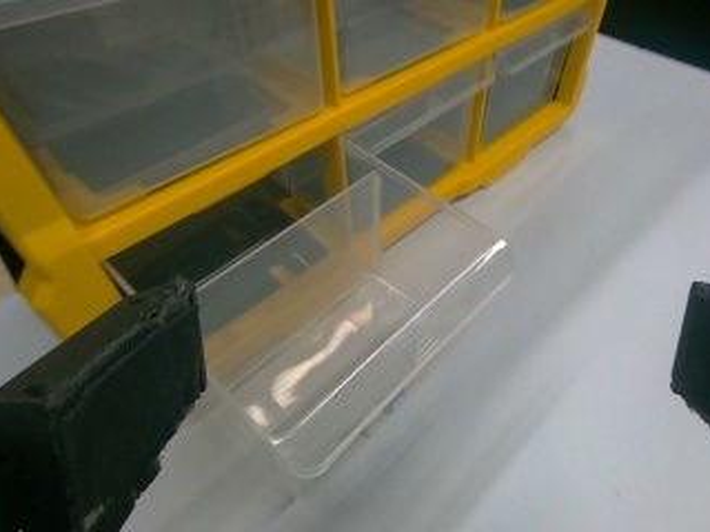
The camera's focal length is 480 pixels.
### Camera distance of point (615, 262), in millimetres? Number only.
314

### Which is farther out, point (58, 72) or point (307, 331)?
point (307, 331)

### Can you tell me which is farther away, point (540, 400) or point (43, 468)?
point (540, 400)

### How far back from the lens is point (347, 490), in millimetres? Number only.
232

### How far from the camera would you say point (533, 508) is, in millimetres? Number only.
220

